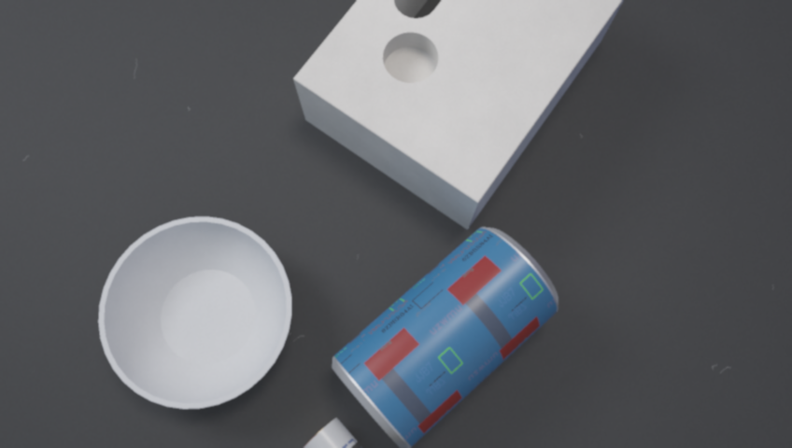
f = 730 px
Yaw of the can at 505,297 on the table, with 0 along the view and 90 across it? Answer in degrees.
48
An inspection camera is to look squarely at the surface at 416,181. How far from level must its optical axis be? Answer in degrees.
0
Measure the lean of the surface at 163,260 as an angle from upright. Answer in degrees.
41
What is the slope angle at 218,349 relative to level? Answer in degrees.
0
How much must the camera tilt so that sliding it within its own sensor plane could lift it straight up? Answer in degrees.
76
